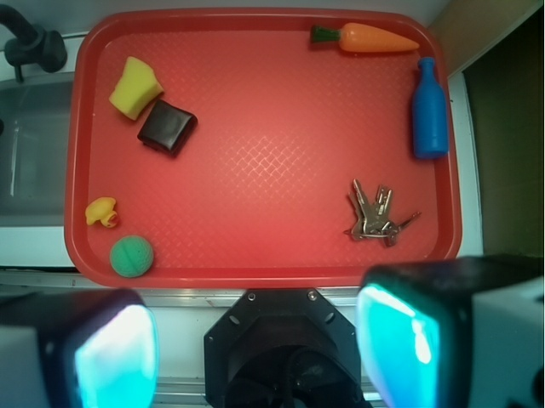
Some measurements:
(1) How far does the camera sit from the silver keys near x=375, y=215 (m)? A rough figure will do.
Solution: 0.29 m.
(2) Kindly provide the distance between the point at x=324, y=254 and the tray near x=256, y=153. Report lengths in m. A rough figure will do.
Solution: 0.13 m.
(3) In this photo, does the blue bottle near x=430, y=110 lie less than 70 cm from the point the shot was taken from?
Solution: Yes.
